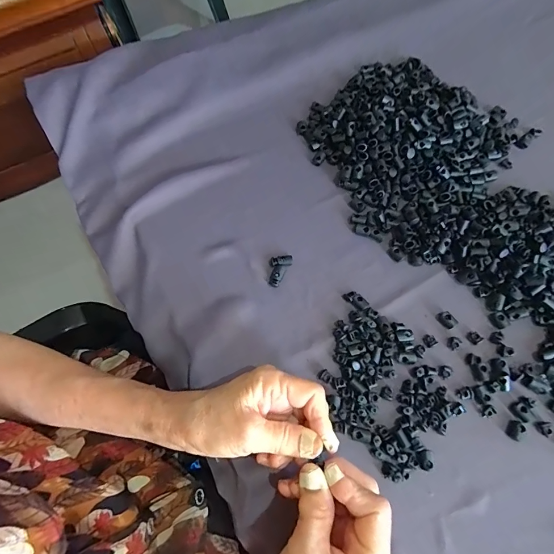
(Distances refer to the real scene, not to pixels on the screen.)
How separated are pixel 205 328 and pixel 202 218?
116mm

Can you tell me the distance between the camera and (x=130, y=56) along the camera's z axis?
0.424 m

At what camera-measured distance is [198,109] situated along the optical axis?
0.408 m

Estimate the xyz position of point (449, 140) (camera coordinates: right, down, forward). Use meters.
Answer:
(0.180, -0.142, 0.367)

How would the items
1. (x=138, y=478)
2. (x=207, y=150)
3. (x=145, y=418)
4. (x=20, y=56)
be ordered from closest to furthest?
(x=145, y=418) → (x=138, y=478) → (x=207, y=150) → (x=20, y=56)

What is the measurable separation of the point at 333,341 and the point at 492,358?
135 mm

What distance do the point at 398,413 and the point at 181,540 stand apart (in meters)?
0.207

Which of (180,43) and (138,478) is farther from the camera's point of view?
(180,43)

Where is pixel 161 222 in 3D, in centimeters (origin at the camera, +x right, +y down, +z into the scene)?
(-12.0, -5.7, 36.5)

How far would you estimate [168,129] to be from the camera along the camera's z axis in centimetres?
40.4

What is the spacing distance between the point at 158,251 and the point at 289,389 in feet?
0.638

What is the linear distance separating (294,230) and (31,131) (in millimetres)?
905

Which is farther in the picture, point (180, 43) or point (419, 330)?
point (180, 43)

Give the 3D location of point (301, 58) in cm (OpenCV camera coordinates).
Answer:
(3.0, -26.8, 43.0)

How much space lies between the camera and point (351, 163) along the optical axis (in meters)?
0.365

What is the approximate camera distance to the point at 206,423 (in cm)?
23.4

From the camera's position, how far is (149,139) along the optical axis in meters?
0.400

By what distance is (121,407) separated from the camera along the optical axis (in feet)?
0.839

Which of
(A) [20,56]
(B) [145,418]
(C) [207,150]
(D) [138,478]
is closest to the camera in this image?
(B) [145,418]

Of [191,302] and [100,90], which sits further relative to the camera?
[100,90]

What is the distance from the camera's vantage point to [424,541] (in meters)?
0.262

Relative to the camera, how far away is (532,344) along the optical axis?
305 millimetres

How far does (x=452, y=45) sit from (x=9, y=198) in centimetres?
122.5
